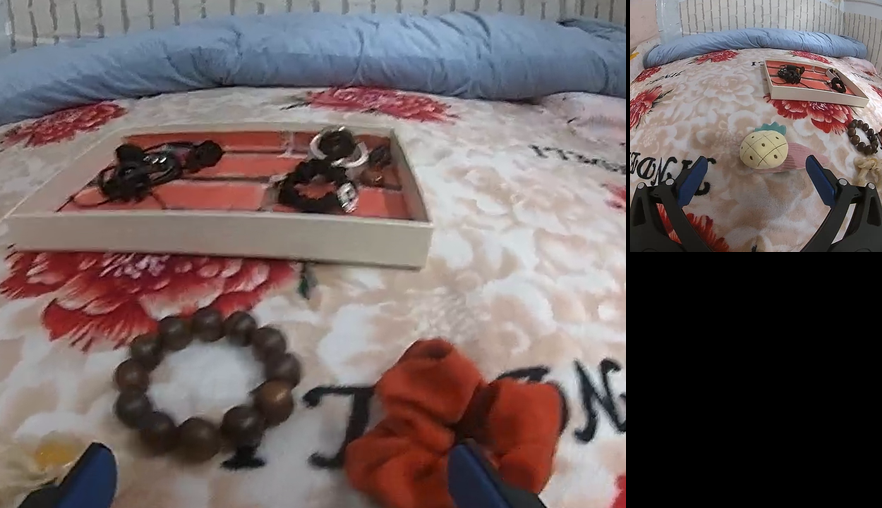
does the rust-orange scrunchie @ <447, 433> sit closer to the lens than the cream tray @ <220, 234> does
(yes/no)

Yes.

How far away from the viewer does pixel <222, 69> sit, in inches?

31.9 in.

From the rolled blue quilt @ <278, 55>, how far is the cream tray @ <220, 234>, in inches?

25.4 in.

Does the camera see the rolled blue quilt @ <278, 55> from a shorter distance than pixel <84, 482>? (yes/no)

No.

